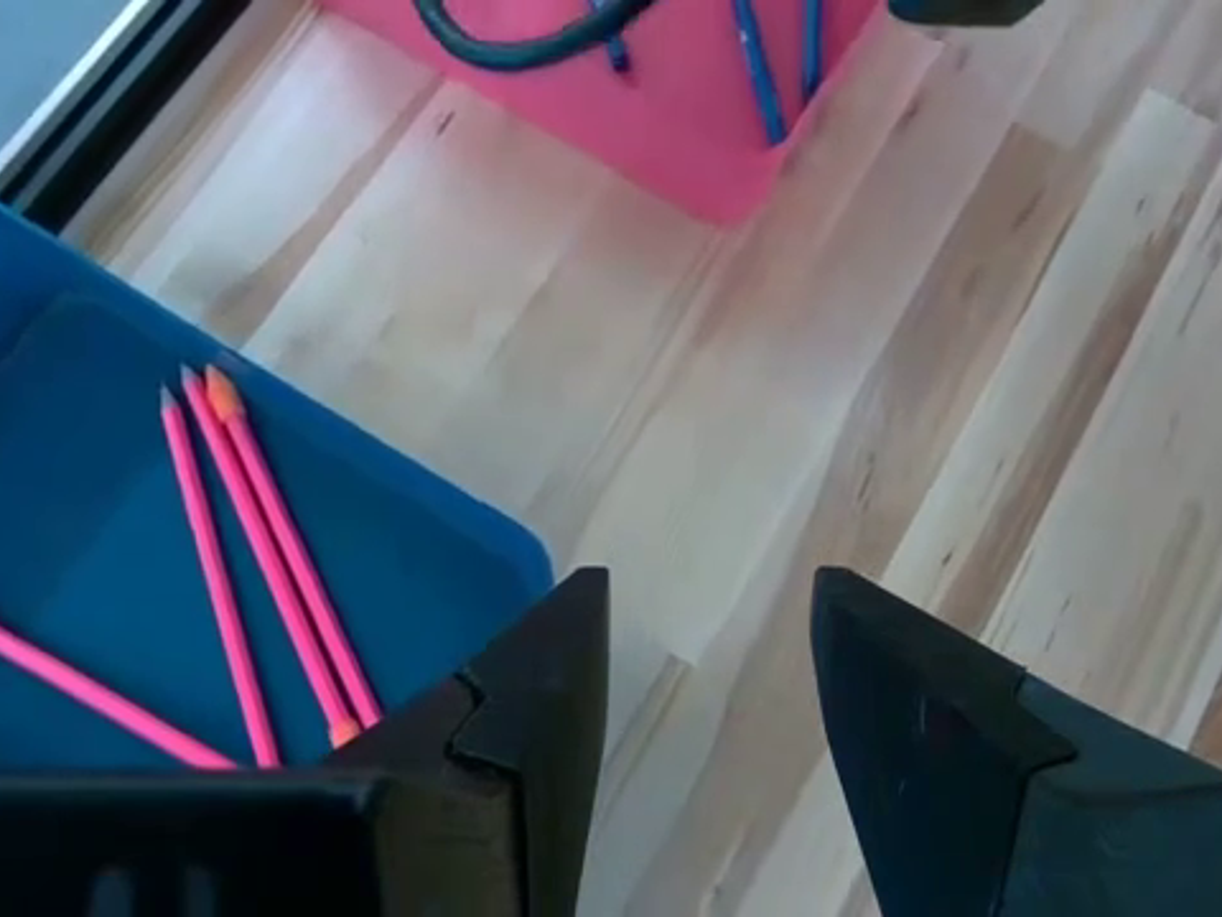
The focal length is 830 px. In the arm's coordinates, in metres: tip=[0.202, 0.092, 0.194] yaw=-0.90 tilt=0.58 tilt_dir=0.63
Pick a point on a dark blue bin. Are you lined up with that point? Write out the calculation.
Dark blue bin: pixel (1, 352)
Going straight down, the gripper lands at: (667, 646)
Offset right in the image ≈ -0.267 m
Offset up in the image ≈ 0.115 m
Image right, in the arm's axes = (cos(yaw), sin(yaw)) = (cos(-0.90), sin(-0.90)) = (0.622, -0.783)
Image up, in the arm's axes = (-sin(yaw), cos(yaw)) = (0.783, 0.622)
Move = offset right × image right + offset up × image up = -0.267 × (0.622, -0.783) + 0.115 × (0.783, 0.622) = (-0.076, 0.281) m
Goal = tip + move = (0.202, 0.092) + (-0.076, 0.281) = (0.126, 0.373) m
Distance to move = √((-0.076)² + 0.281²) = 0.291 m
Lined up (within 0.02 m)? 0.291 ≥ 0.02, so no
